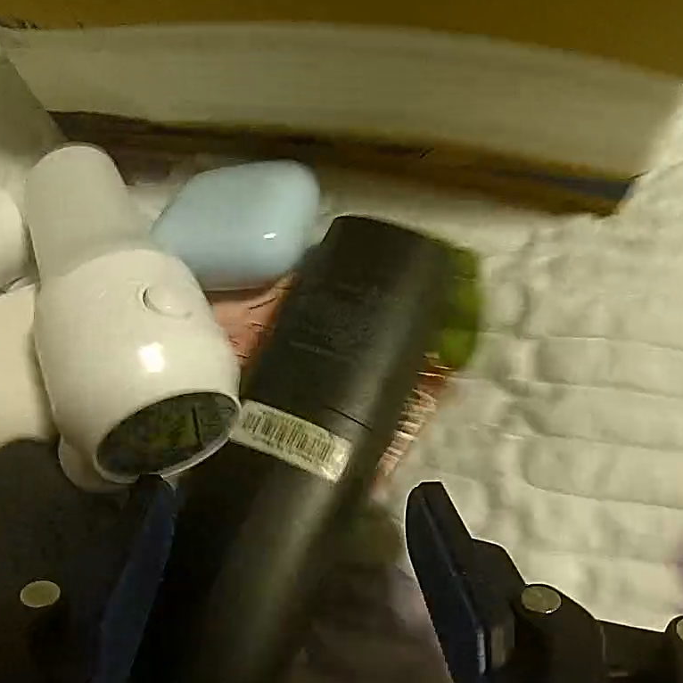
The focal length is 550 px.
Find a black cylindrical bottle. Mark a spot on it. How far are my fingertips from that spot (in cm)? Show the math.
Where the fingertips would meet: at (295, 499), depth ≈ 12.9 cm
Black cylindrical bottle: at (292, 463), depth ≈ 11.4 cm
Ahead = object depth - fingertip depth = 11.4 - 12.9 = -1.5 cm
Right of the fingertips ≈ -0.1 cm
Down from the fingertips ≈ -1.2 cm
Total distance = √(ahead² + right² + down²) = √((-1.5)² + (-0.1)² + (-1.2)²) = 1.9 cm
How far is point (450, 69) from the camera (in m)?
0.116
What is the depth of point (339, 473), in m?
0.115
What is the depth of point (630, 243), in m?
0.149
